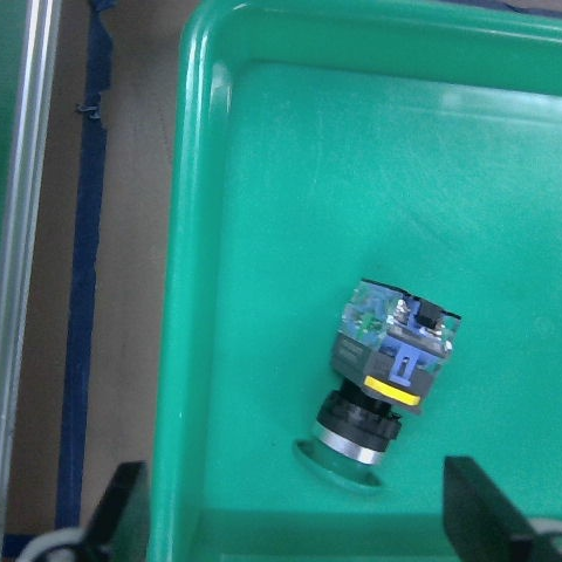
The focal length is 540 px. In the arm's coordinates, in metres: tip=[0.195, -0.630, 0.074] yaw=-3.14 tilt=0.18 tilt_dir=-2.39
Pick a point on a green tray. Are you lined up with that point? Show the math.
Green tray: at (431, 149)
Going straight down, the gripper lands at: (257, 415)
Gap right in the image ≈ 0.079 m
Gap up in the image ≈ 0.115 m
Image right, in the arm's axes = (cos(yaw), sin(yaw)) = (cos(-3.14), sin(-3.14)) = (-1.000, -0.002)
Image up, in the arm's axes = (-sin(yaw), cos(yaw)) = (0.002, -1.000)
Move = gap right × image right + gap up × image up = 0.079 × (-1.000, -0.002) + 0.115 × (0.002, -1.000) = (-0.079, -0.115) m
Target = tip + move = (0.195, -0.630) + (-0.079, -0.115) = (0.116, -0.745) m
Distance to move = √((-0.079)² + (-0.115)²) = 0.140 m
Lined up (within 0.02 m)? 0.140 ≥ 0.02, so no
